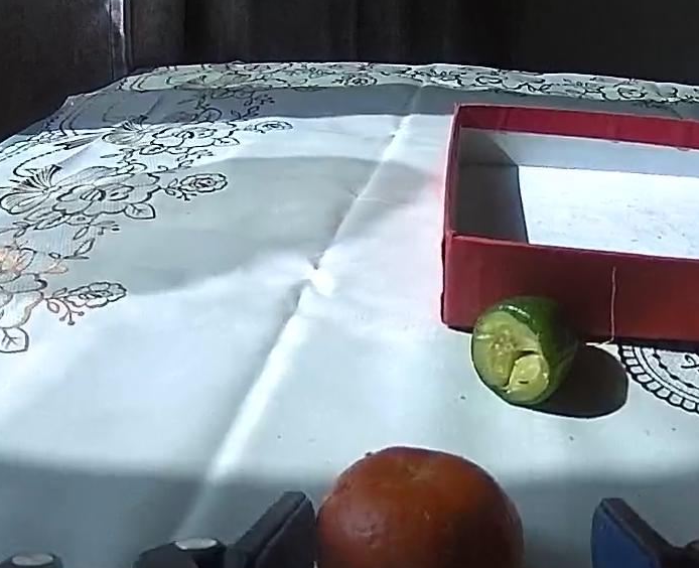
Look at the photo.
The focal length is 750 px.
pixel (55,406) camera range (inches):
9
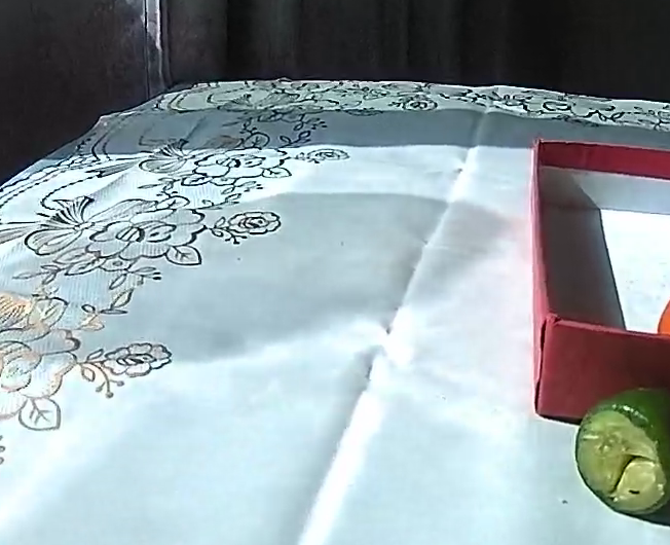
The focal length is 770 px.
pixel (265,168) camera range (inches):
18
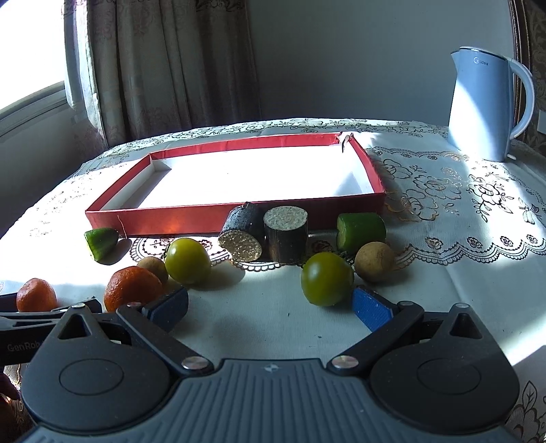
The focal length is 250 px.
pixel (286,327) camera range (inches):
6
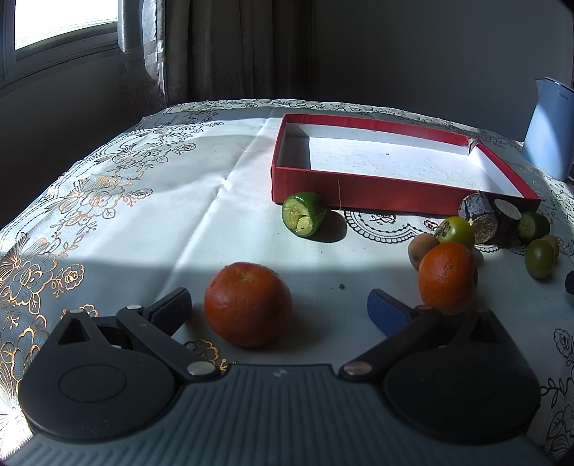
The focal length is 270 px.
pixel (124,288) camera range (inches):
6
